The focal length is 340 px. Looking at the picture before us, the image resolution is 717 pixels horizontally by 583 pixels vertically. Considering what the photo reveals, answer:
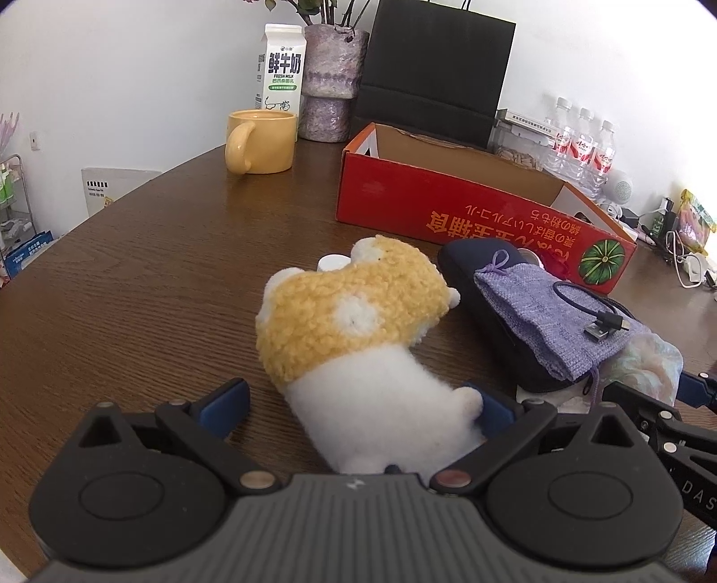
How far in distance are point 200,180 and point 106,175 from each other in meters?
0.81

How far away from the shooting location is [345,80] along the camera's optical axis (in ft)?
1.71

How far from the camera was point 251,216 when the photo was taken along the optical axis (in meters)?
0.31

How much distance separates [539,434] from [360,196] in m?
0.26

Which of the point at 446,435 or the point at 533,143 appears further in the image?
the point at 533,143

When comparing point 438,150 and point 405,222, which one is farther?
point 438,150

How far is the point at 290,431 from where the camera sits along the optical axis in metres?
0.15

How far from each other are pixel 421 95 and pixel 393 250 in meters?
0.51

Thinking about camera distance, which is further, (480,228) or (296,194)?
(296,194)

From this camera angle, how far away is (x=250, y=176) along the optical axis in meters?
0.40

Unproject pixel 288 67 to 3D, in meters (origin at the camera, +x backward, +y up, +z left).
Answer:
(-0.478, 0.408, 0.120)

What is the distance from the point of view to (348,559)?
1.55 inches

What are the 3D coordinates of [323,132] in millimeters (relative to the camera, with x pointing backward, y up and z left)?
(-593, 324, 66)

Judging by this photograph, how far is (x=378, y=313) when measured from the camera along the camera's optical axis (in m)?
0.13

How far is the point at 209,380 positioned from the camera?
6.24 inches

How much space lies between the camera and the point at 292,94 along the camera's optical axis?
20.29 inches

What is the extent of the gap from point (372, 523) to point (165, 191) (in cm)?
40.6

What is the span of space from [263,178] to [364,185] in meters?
0.18

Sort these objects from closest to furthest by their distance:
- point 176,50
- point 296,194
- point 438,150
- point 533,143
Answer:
point 296,194
point 438,150
point 533,143
point 176,50

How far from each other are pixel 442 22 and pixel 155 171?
84.1 centimetres

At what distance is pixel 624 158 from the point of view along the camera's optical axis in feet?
1.86

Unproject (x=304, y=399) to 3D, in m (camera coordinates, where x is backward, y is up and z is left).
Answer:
(-0.121, -0.037, 0.019)

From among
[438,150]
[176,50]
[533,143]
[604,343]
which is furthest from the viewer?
[176,50]
